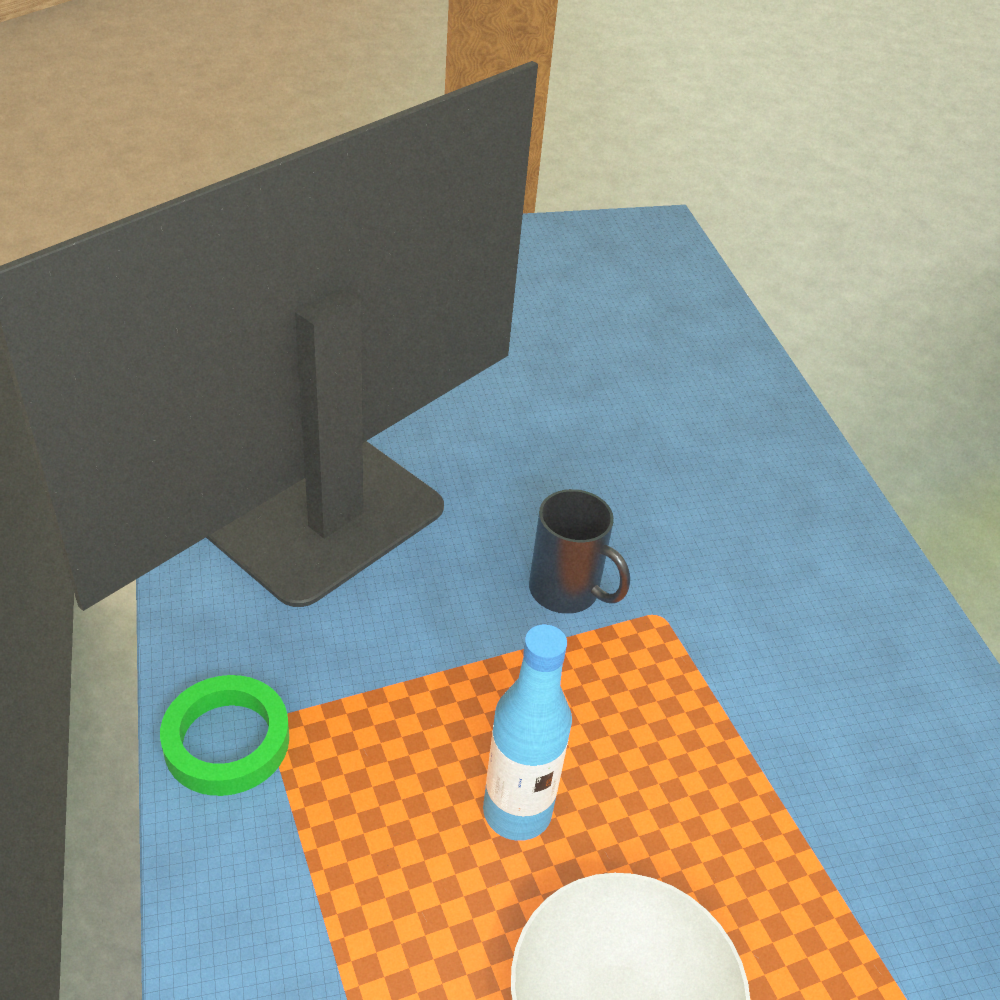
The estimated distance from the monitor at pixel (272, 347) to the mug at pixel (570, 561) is 34 cm.
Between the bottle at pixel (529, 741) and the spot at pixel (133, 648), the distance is 120 cm.
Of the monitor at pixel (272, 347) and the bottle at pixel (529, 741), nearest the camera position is the bottle.
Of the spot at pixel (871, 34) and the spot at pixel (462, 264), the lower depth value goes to the spot at pixel (462, 264).
